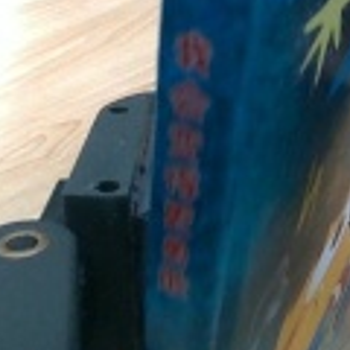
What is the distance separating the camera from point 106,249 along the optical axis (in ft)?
0.261

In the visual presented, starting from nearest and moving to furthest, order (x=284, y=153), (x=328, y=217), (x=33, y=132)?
(x=284, y=153) → (x=328, y=217) → (x=33, y=132)

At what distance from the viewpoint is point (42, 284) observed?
0.225ft

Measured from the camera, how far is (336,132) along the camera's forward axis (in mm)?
98

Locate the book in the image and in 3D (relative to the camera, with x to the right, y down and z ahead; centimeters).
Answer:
[290,97], at (1.3, -0.9, 7.3)

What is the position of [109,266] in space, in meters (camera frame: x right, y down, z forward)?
(-0.008, 0.011, 0.080)

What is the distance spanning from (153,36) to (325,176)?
419 millimetres

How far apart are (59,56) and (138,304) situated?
1.323 feet

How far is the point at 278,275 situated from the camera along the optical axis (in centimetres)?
9.6

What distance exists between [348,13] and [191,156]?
1.34 inches

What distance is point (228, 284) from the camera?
0.250 feet

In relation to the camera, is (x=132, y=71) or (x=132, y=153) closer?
(x=132, y=153)

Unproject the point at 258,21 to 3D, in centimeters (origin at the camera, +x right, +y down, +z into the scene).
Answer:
(0.8, -1.4, 5.8)

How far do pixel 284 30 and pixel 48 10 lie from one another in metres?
0.492

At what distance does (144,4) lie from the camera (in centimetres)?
55.0

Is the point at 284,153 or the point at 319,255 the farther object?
the point at 319,255

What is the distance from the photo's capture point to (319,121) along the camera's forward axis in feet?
0.284

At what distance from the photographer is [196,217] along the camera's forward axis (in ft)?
0.227
